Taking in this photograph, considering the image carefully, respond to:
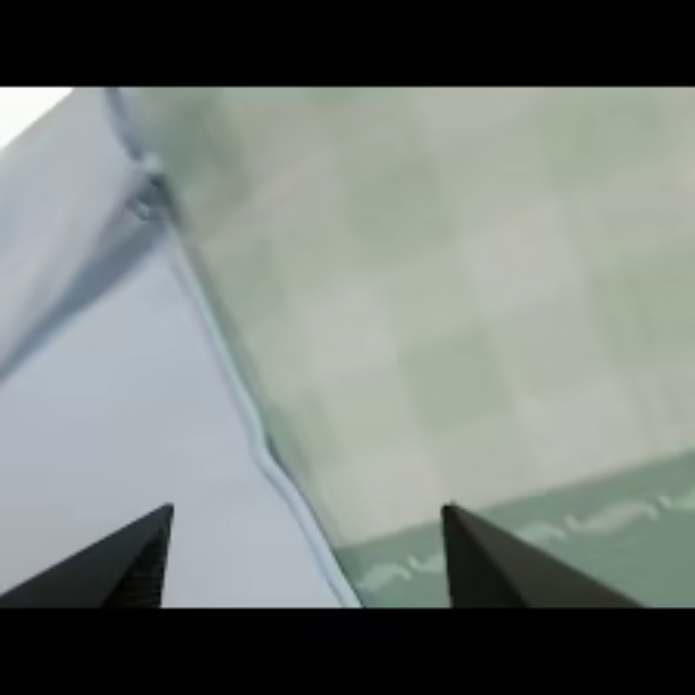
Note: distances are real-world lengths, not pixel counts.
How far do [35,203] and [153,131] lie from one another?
0.088 m

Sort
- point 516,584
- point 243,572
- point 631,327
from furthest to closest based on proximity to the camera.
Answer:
point 243,572, point 631,327, point 516,584

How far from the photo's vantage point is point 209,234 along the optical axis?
351mm

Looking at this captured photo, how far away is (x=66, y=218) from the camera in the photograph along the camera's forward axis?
1.274ft

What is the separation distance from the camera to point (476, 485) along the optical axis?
31.1cm

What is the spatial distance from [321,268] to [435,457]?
0.101 m

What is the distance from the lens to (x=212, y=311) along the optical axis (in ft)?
1.172

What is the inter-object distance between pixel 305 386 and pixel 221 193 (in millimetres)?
102

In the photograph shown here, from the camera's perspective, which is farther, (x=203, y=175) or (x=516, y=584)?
(x=203, y=175)

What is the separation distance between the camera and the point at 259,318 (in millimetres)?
346

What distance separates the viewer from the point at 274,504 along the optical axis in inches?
14.20

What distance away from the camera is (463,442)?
0.310 m

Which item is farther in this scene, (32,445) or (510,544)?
(32,445)

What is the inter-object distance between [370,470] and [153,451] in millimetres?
126

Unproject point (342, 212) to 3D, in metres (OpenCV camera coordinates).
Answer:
(0.018, -0.078, 0.318)

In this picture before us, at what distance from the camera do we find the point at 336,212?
0.319 meters

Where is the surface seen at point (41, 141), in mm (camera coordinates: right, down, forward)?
(-142, -134, 389)

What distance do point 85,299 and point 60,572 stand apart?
26.9 centimetres

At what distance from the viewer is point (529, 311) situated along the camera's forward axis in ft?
0.946

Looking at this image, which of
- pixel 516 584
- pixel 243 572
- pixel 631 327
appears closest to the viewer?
pixel 516 584

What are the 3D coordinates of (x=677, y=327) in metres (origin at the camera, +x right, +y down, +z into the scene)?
(0.140, -0.022, 0.266)

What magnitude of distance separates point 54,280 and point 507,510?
270 millimetres

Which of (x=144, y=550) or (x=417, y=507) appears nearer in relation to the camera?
(x=144, y=550)
